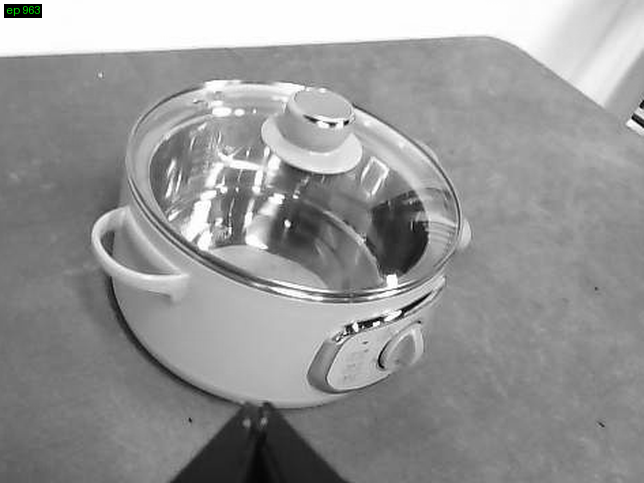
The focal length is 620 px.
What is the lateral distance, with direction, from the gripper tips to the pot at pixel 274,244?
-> Right by 1.6 centimeters
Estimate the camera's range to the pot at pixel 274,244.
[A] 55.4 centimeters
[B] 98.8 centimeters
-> [A] 55.4 centimeters
